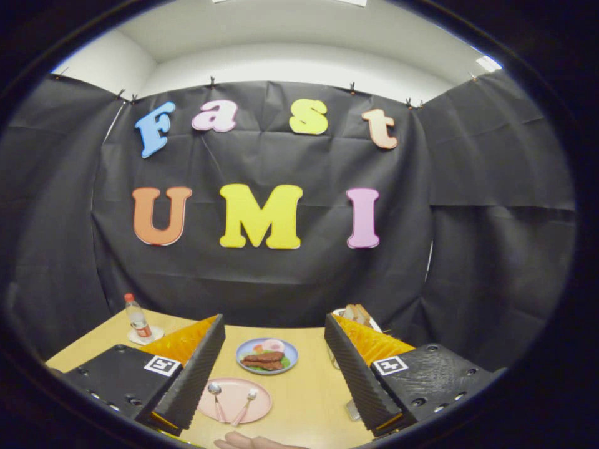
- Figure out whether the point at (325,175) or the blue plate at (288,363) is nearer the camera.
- The blue plate at (288,363)
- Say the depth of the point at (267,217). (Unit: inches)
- Approximately 34.1in
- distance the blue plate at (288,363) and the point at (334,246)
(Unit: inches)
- Approximately 23.7in
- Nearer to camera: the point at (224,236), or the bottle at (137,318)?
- The bottle at (137,318)
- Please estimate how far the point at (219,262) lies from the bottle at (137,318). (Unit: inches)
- Approximately 18.6in
